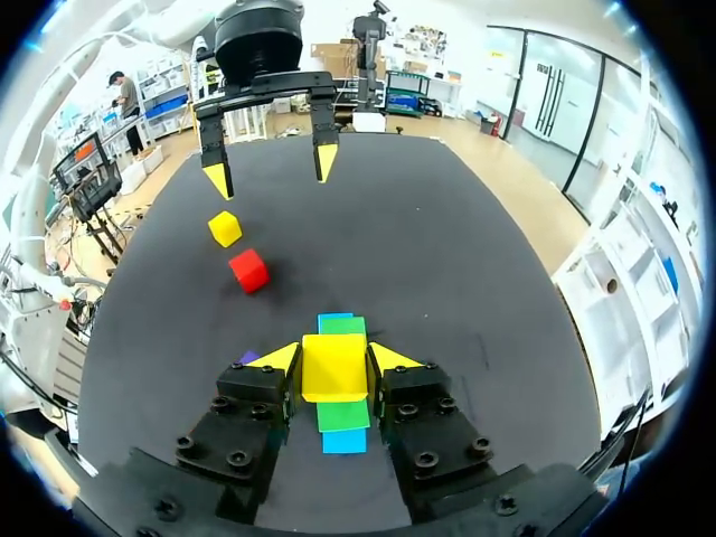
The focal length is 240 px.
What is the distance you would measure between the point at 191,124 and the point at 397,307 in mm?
4608

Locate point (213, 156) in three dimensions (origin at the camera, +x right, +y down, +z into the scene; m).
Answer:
(-0.117, -0.095, 0.175)

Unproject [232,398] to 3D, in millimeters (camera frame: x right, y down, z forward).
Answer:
(-35, 44, 60)

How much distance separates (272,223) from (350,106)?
11.549ft

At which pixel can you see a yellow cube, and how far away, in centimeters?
[333,365], 10.0 centimeters

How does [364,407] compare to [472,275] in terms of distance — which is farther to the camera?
[472,275]

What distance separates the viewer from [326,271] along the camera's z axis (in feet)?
0.858

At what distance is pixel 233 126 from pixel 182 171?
7.930 feet

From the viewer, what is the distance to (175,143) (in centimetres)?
271.1

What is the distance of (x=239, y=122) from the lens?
231.4cm

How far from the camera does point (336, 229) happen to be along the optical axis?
0.304 meters

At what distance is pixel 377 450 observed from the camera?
0.473 feet

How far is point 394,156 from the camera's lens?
17.88 inches

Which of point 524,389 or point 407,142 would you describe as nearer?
point 524,389

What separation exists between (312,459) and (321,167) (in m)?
0.254

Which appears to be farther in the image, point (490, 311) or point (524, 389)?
point (490, 311)

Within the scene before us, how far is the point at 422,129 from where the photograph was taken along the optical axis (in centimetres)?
285.9

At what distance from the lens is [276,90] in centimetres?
16.3
